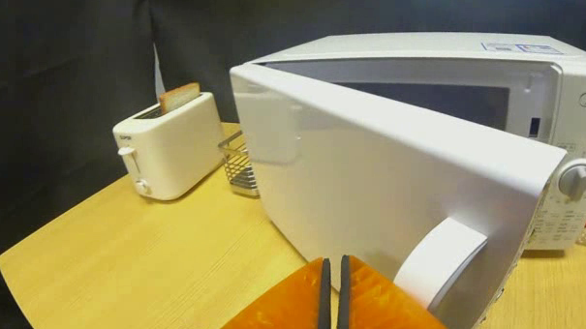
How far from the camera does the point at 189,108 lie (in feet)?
1.853

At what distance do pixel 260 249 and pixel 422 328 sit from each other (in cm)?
33.0

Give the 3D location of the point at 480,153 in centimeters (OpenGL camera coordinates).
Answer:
(6.9, 0.4, -10.3)

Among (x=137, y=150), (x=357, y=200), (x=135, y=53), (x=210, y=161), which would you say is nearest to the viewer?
(x=357, y=200)

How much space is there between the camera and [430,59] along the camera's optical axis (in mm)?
240

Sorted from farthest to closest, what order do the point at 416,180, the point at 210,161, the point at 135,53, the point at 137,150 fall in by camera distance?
the point at 135,53
the point at 210,161
the point at 137,150
the point at 416,180

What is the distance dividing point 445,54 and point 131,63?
3.205 feet

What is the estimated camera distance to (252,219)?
46.6 cm

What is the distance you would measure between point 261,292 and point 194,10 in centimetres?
86.1

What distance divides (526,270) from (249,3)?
2.755ft

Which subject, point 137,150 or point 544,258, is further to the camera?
point 137,150

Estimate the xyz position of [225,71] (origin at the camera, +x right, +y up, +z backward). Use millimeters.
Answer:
(-200, 299, -856)

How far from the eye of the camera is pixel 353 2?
581mm

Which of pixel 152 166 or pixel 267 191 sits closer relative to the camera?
pixel 267 191

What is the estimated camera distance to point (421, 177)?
0.427ft

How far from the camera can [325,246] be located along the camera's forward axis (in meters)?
0.262

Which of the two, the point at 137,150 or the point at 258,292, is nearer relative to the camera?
the point at 258,292

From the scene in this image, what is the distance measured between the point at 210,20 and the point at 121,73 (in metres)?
0.355

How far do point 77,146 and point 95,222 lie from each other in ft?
1.459

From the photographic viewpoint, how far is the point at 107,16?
76.6 centimetres

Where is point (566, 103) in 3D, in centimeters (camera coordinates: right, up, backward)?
(21.1, 5.0, -17.5)

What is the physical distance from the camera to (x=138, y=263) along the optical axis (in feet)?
1.334

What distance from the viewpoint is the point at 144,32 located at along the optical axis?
89.6 cm
